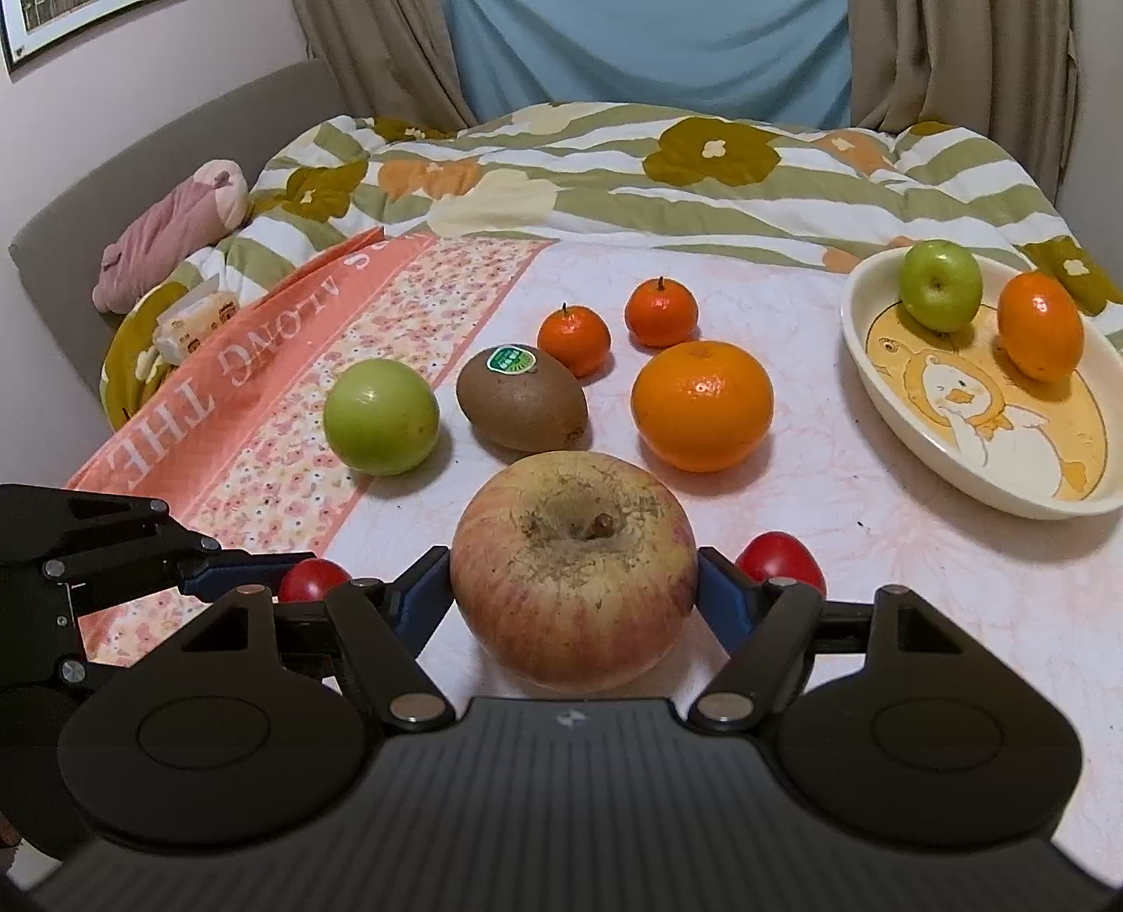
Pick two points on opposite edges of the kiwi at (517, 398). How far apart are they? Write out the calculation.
Actual span ≈ 5.6 cm
Edges: (459, 407), (582, 390)
Span in pixels = √((582 − 459)² + (407 − 390)²) = 124 px
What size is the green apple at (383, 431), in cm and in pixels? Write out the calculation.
Actual span ≈ 5.5 cm
Edges: (366, 360), (395, 476)
Span in pixels = √((395 − 366)² + (476 − 360)²) = 120 px
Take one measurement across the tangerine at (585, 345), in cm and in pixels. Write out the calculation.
Actual span ≈ 3.8 cm
Edges: (549, 315), (606, 362)
Span in pixels = √((606 − 549)² + (362 − 315)²) = 74 px
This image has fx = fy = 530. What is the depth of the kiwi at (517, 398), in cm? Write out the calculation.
Distance from the camera = focal length × actual span / span in pixels = 530 × 5.6 / 124 = 23.9 cm
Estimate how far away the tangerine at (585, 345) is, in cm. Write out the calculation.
Distance from the camera = focal length × actual span / span in pixels = 530 × 3.8 / 74 = 27.2 cm
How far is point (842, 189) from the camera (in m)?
0.674
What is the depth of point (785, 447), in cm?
22.0
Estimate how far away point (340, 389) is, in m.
0.223
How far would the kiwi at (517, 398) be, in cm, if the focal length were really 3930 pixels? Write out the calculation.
Distance from the camera = focal length × actual span / span in pixels = 3930 × 5.6 / 124 = 177.5 cm
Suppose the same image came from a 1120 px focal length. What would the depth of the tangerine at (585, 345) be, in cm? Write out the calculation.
Distance from the camera = focal length × actual span / span in pixels = 1120 × 3.8 / 74 = 57.5 cm
